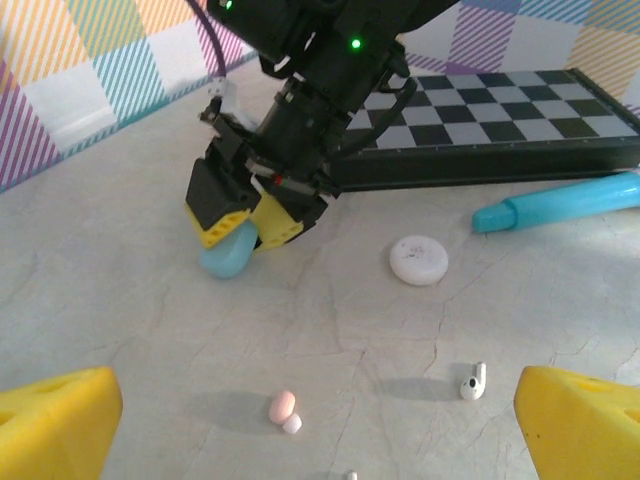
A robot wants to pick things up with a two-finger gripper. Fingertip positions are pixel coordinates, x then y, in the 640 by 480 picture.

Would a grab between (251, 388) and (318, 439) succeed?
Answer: No

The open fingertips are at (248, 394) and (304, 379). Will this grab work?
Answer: No

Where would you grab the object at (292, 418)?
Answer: [[254, 421], [311, 404]]

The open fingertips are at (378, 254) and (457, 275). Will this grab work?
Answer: Yes

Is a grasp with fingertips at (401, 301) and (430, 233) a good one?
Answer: Yes

